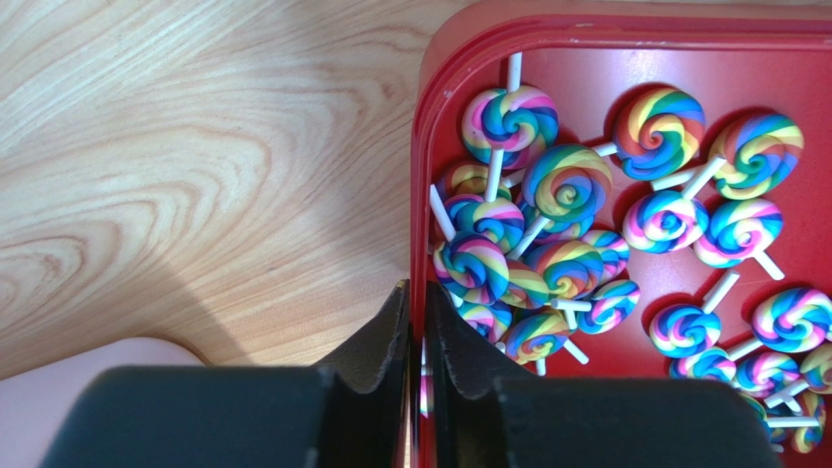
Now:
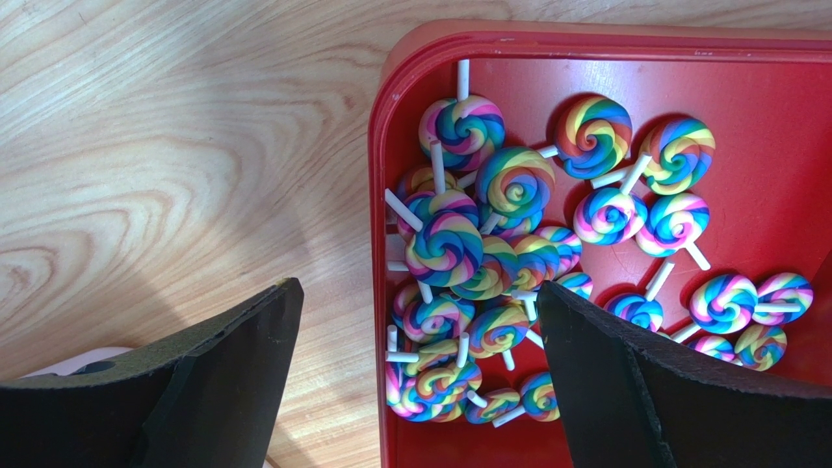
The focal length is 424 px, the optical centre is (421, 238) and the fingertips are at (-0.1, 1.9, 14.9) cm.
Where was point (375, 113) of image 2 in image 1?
[421, 109]
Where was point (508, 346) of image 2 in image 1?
[545, 354]
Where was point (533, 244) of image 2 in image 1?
[575, 250]
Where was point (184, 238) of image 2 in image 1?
[212, 231]
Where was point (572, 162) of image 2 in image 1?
[633, 162]
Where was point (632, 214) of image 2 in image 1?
[691, 221]
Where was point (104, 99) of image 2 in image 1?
[130, 85]
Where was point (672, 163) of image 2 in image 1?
[749, 165]
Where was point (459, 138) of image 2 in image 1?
[506, 134]
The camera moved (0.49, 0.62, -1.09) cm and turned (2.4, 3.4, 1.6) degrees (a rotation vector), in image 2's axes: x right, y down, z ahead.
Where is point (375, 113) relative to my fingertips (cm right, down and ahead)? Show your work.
Same point in image 1: (421, 109)
Lens distortion: small
With the camera's turn undone = (421, 109) rotated by (-2.4, -3.4, -1.6) degrees = (393, 128)
Disparity in x = 393 − 375 = 18 px
Pixels from centre = 393 − 421 = -28 px
Depth = (focal length × move right − pixels from centre × move ahead) / disparity = (424 × 0.49 − (-28) × (-1.09)) / 18 = (207.76 − 30.52) / 18 = 177.24 / 18 = 9.8 cm
Right of the camera = (x − centre x) × depth / focal length = (375 − 421) × 9.8 / 424 = -1.1 cm
Down from the camera = (y − centre y) × depth / focal length = (113 − 238) × 9.8 / 424 = -2.9 cm
From the fingertips = (right, down, depth) − fingertips = (-1.1, -2.9, 9.8) − (-0.1, 1.9, 14.9) = (-1.0, -4.8, -5.1) cm
If I closed now, would that point be between the fingertips? no
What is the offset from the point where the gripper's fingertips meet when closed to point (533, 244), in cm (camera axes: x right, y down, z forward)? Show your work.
Same point in image 1: (575, 250)
Lens distortion: small
With the camera's turn undone = (575, 250) rotated by (-2.4, -3.4, -1.6) degrees = (548, 264)
Disparity in y = 264 − 244 = 20 px
Pixels from centre = 264 − 238 = 26 px
Depth = (focal length × move down − pixels from centre × move ahead) / disparity = (424 × 0.62 − 26 × (-1.09)) / 20 = (262.88 − (-28.34)) / 20 = 291.22 / 20 = 14.6 cm
Right of the camera = (x − centre x) × depth / focal length = (533 − 421) × 14.6 / 424 = 3.9 cm
Down from the camera = (y − centre y) × depth / focal length = (244 − 238) × 14.6 / 424 = 0.2 cm
From the fingertips = (right, down, depth) − fingertips = (3.9, 0.2, 14.6) − (-0.1, 1.9, 14.9) = (4.0, -1.7, -0.3) cm
If I closed now, would that point be between the fingertips? maybe
